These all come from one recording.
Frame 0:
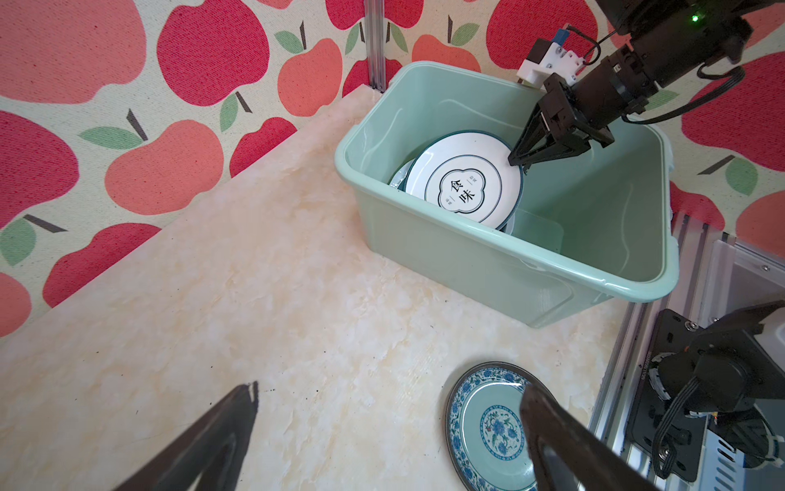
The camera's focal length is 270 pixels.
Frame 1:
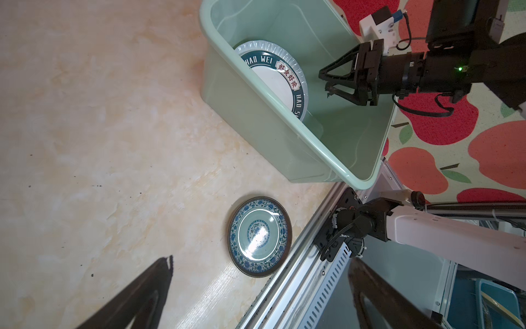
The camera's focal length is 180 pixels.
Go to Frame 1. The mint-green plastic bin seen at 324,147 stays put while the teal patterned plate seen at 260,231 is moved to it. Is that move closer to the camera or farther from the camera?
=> closer
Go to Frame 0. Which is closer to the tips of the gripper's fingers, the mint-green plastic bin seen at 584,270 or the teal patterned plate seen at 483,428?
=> mint-green plastic bin
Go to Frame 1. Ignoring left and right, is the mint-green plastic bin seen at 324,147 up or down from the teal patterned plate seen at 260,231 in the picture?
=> up
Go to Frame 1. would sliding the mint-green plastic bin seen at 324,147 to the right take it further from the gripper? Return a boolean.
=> true
